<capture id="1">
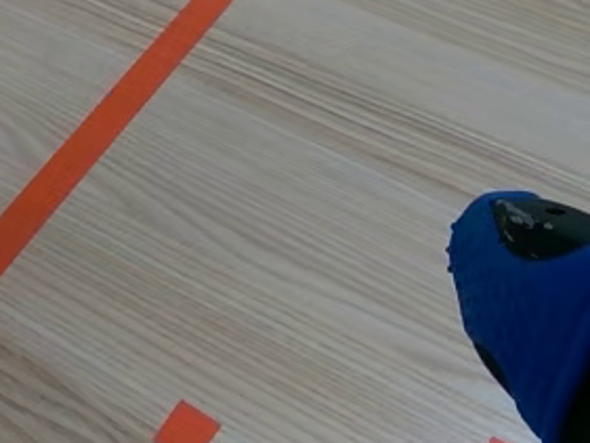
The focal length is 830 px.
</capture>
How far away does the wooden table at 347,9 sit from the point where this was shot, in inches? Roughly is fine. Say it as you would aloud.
Seventeen inches.
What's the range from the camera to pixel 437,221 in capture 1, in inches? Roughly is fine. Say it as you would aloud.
Fifteen inches.
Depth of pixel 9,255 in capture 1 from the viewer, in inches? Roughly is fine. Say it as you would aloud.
Fourteen inches.
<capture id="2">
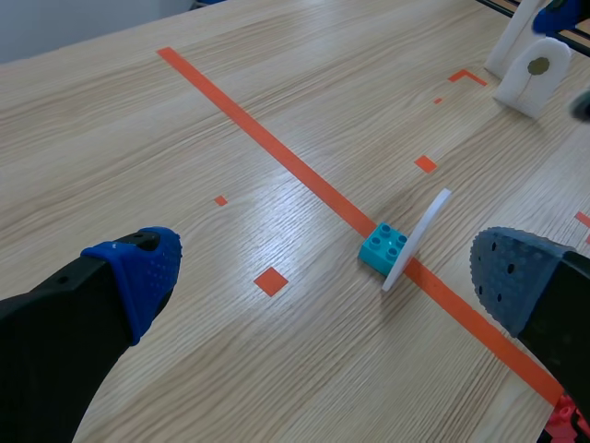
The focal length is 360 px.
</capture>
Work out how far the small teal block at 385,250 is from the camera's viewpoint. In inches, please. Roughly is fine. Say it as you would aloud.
Eleven inches.
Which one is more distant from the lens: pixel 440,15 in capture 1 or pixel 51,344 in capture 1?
Pixel 440,15 in capture 1.
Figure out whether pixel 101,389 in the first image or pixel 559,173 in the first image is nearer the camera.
Pixel 101,389 in the first image.
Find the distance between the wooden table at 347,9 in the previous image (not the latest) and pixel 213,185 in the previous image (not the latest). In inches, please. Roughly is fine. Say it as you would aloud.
Five inches.
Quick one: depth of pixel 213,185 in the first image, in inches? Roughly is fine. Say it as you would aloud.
Fifteen inches.
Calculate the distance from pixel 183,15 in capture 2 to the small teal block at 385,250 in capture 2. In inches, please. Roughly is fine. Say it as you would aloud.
Seventeen inches.
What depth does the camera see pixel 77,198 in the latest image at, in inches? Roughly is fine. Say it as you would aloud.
Twelve inches.
